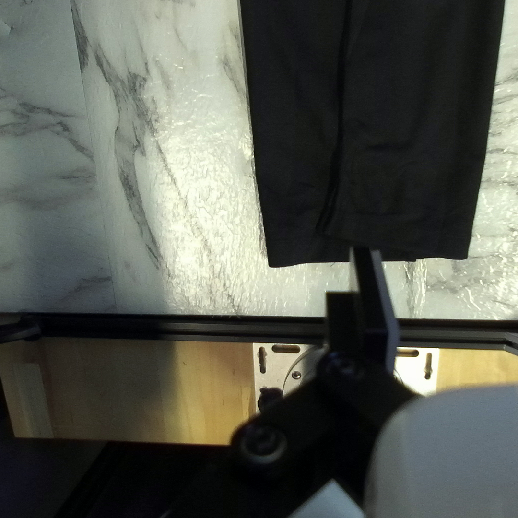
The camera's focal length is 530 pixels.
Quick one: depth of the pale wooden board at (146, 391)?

Around 57.4 cm.

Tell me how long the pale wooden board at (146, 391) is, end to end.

Around 28.0 cm.

